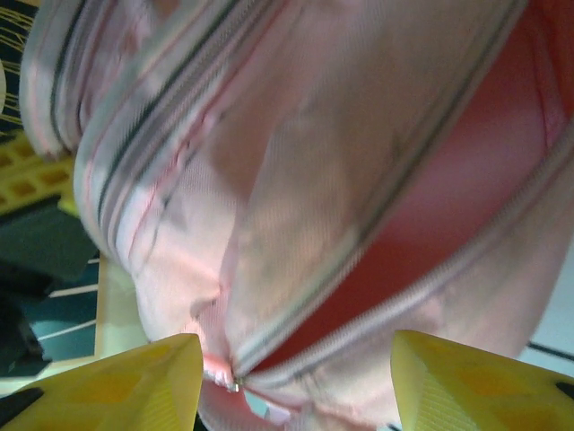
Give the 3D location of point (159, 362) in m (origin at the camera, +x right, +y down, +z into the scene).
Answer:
(-0.027, 0.030, 0.074)

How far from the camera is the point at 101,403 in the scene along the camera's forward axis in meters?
0.062

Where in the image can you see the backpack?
(295, 171)

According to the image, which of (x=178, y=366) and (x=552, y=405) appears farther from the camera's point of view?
(x=178, y=366)

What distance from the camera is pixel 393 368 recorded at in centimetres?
9.1

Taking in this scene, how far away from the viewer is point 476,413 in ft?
0.179

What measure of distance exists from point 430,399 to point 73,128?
14.5 cm

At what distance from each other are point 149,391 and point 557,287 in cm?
22.5

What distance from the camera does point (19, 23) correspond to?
0.610 metres

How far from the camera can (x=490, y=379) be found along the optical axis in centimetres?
6.9

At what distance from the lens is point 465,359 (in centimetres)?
7.2

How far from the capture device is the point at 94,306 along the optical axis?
28.24 inches

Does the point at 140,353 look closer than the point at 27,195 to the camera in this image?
Yes

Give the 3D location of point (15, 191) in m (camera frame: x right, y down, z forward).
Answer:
(-0.110, -0.011, 0.142)

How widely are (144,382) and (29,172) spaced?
0.127m

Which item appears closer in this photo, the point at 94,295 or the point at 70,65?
the point at 70,65

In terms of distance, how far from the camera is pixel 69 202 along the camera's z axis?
14.4 cm
